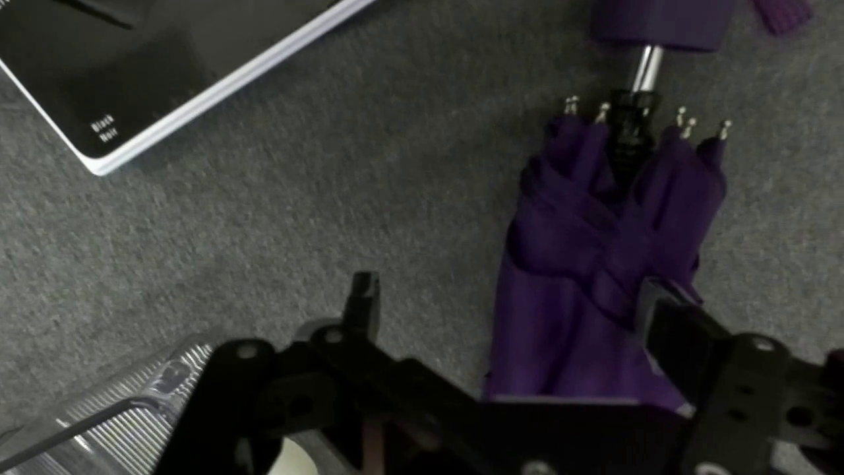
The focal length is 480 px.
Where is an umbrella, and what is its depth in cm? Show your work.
Position in the image: (599, 236)
Endpoints: (506, 240), (692, 276)
Span in the image = √((692 - 506)² + (276 - 240)²) = 189 px
Actual span ≈ 6.2 cm
Distance from the camera = focal length × actual span / span in the image = 480 × 6.2 / 189 = 15.7 cm
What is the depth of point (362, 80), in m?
0.17
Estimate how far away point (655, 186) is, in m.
0.15
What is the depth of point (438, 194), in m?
0.19
